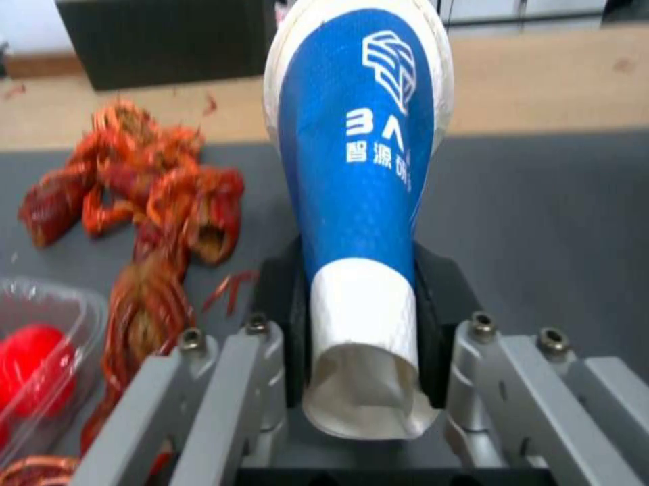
Is the camera closer to the spot at <321, 79> than to the spot at <172, 34>? True or false?
=> True.
In this image, is the spot at <328, 32> over 0.3m away from the camera? True or false?
=> False.
What's the camera depth reading for the spot at <352, 33>?
=> 0.118m.
